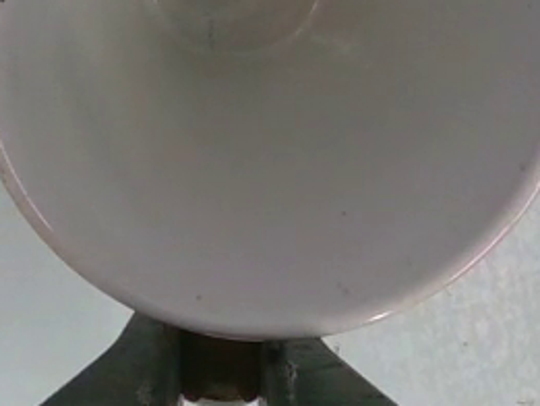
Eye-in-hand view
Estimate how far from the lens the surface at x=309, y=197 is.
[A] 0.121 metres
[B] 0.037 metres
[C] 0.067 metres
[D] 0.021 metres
A

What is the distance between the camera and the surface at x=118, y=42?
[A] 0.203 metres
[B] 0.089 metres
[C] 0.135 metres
C

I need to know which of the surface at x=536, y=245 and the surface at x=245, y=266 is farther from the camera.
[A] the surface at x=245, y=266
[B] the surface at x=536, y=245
B

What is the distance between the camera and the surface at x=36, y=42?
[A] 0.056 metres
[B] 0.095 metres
B

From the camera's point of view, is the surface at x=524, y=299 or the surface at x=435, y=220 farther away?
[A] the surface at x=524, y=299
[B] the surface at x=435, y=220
A

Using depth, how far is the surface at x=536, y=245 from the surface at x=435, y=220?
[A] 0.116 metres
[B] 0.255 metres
A

